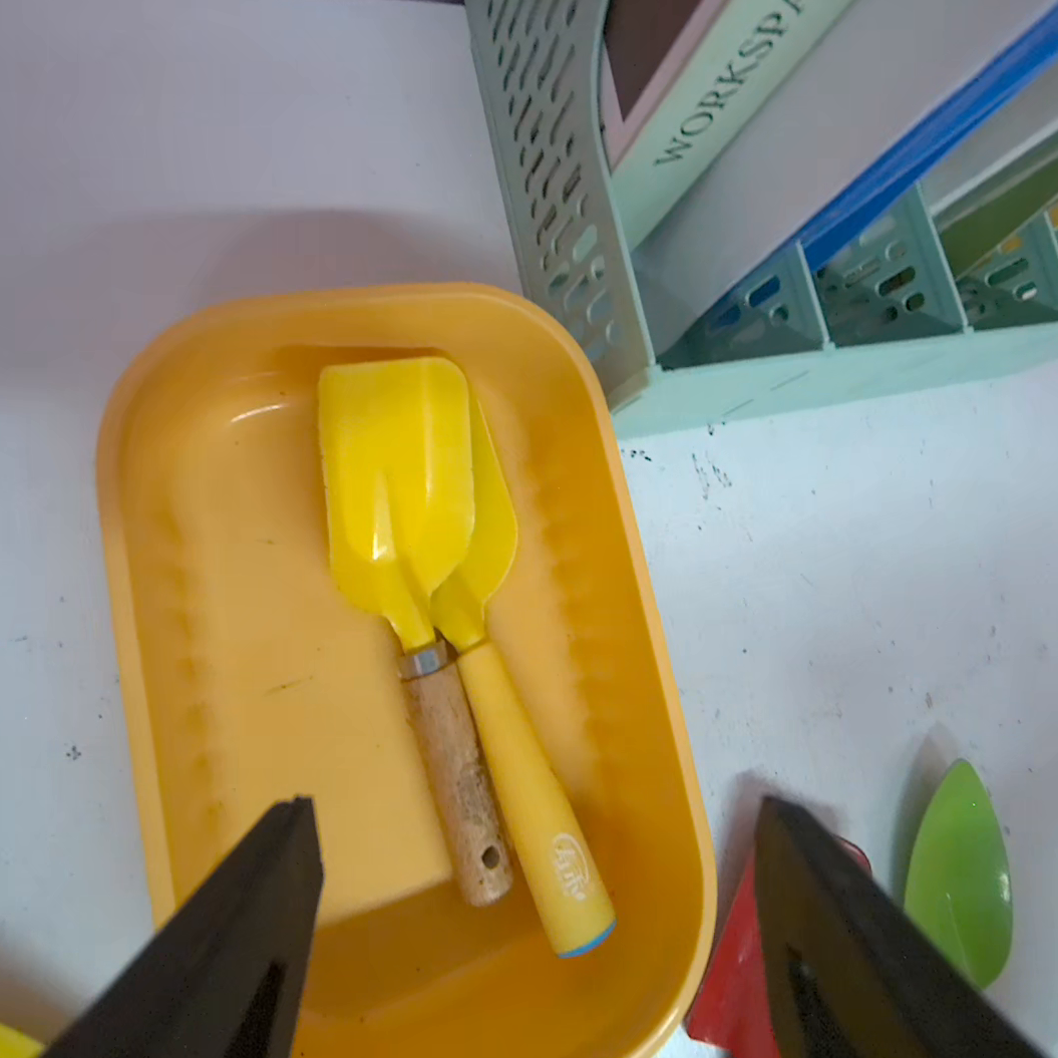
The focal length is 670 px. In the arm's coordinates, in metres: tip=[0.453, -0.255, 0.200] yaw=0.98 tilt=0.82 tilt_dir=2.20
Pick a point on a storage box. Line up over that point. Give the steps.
Storage box: at (252, 662)
Spot straight below the gripper: (371, 735)
Error right in the picture ≈ -0.044 m
Error up in the picture ≈ 0.025 m
Picture right, in the arm's axes = (cos(yaw), sin(yaw)) = (cos(0.98), sin(0.98)) = (0.557, 0.830)
Picture up, in the arm's axes = (-sin(yaw), cos(yaw)) = (-0.830, 0.557)
Move = error right × picture right + error up × picture up = -0.044 × (0.557, 0.830) + 0.025 × (-0.830, 0.557) = (-0.045, -0.023) m
Target = tip + move = (0.453, -0.255) + (-0.045, -0.023) = (0.408, -0.278) m
Distance to move = √((-0.045)² + (-0.023)²) = 0.051 m
Lined up to begin with (within 0.02 m)? 0.051 ≥ 0.02, so no
